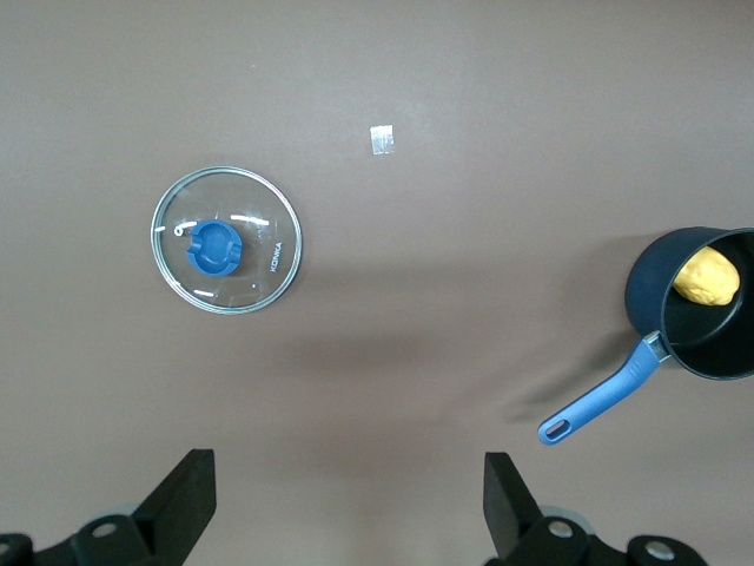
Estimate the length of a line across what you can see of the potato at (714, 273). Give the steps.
True span ~ 6.0 cm
Edge pixels: (692, 302), (726, 258)
Span in pixels = sqrt((726 - 692)**2 + (302 - 258)**2) = 56 px
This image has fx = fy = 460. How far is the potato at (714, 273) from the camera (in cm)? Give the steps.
Distance = focal length * true span / span in pixels = 460 * 6.0 / 56 = 49.3 cm
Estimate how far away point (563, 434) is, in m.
0.485
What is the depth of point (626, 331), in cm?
57.8
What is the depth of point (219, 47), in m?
0.488
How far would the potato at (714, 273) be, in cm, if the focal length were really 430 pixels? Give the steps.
Distance = focal length * true span / span in pixels = 430 * 6.0 / 56 = 46.1 cm
